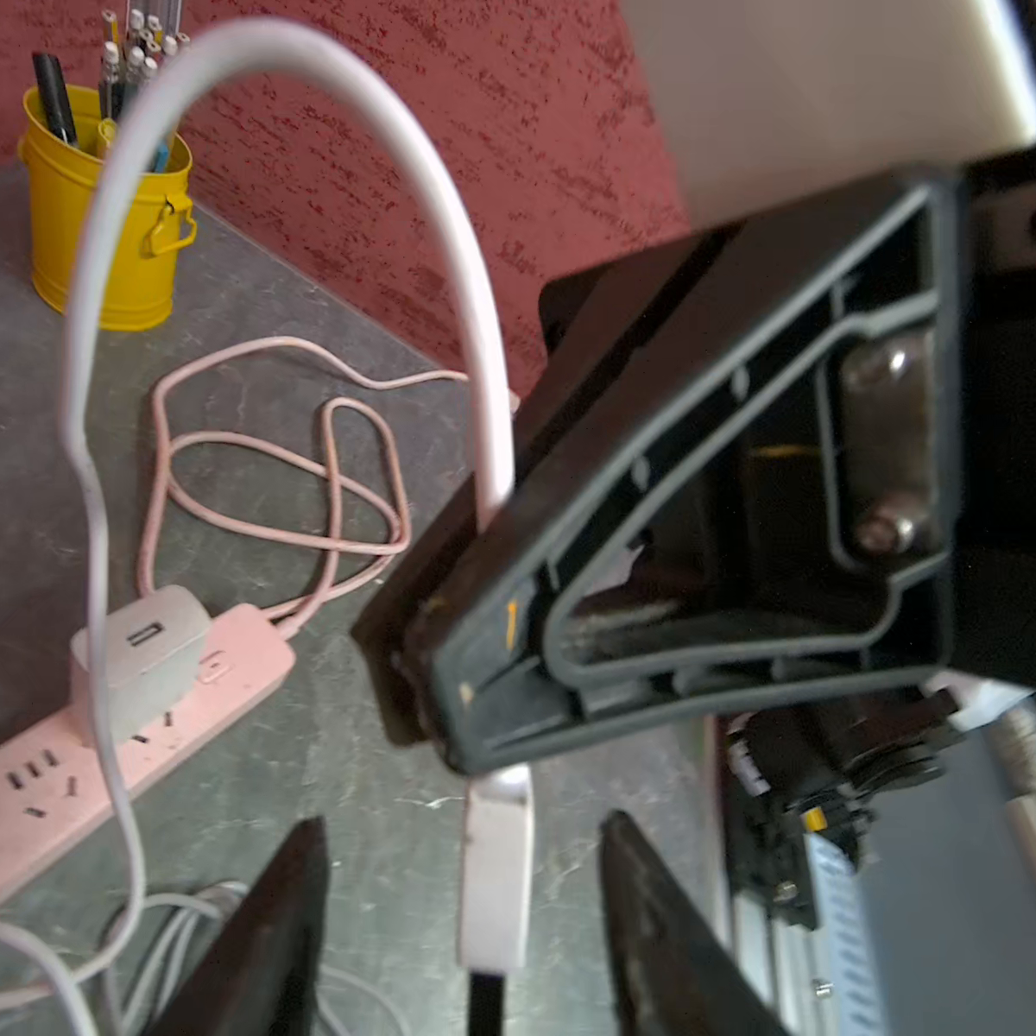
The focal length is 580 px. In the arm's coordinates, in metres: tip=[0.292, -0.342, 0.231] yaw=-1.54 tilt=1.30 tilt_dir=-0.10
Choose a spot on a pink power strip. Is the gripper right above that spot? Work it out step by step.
Pink power strip: at (34, 789)
Where the gripper would land: (463, 842)
Gap right in the picture ≈ -0.098 m
Gap up in the picture ≈ 0.062 m
Picture right, in the arm's axes = (cos(yaw), sin(yaw)) = (cos(-1.54), sin(-1.54)) = (0.031, -1.000)
Picture up, in the arm's axes = (-sin(yaw), cos(yaw)) = (1.000, 0.031)
Move = gap right × picture right + gap up × picture up = -0.098 × (0.031, -1.000) + 0.062 × (1.000, 0.031) = (0.059, 0.100) m
New position = tip + move = (0.292, -0.342) + (0.059, 0.100) = (0.351, -0.242) m
Length of the move = √(0.059² + 0.100²) = 0.116 m
Lined up (within 0.02 m)? 0.116 ≥ 0.02, so no
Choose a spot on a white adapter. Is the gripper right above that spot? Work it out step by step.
White adapter: at (154, 631)
Where the gripper would land: (463, 842)
Gap right in the picture ≈ -0.072 m
Gap up in the picture ≈ 0.102 m
Picture right, in the arm's axes = (cos(yaw), sin(yaw)) = (cos(-1.54), sin(-1.54)) = (0.031, -1.000)
Picture up, in the arm's axes = (-sin(yaw), cos(yaw)) = (1.000, 0.031)
Move = gap right × picture right + gap up × picture up = -0.072 × (0.031, -1.000) + 0.102 × (1.000, 0.031) = (0.100, 0.075) m
New position = tip + move = (0.292, -0.342) + (0.100, 0.075) = (0.392, -0.267) m
Length of the move = √(0.100² + 0.075²) = 0.125 m
Lined up (within 0.02 m)? 0.125 ≥ 0.02, so no
